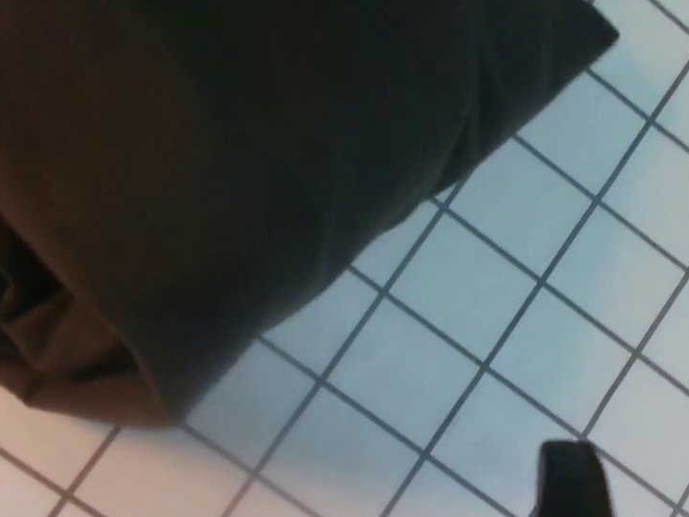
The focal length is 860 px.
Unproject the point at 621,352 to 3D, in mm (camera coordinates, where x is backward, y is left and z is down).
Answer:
(-330, -109, 37)

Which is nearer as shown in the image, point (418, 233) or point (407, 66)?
point (407, 66)

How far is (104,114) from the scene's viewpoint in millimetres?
262

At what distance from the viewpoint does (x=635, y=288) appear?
0.333 m

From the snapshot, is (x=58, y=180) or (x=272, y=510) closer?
(x=58, y=180)

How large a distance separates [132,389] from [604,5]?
0.759ft

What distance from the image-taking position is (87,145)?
26.1cm

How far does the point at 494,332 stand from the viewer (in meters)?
0.326

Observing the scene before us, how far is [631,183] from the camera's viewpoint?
0.337 metres

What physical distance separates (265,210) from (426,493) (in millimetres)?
128

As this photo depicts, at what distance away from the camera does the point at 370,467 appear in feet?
1.038

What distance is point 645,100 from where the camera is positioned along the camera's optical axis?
13.42 inches

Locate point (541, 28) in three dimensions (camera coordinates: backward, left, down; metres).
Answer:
(-0.315, -0.072, -0.085)

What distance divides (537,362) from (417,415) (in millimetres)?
51

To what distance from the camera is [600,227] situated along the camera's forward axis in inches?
13.15

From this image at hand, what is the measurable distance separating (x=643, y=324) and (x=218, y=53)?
190 millimetres

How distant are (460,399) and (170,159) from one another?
0.139m

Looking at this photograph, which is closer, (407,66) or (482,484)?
(407,66)

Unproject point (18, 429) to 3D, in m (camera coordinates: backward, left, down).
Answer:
(-0.305, 0.108, 0.058)

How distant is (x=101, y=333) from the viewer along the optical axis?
272 mm
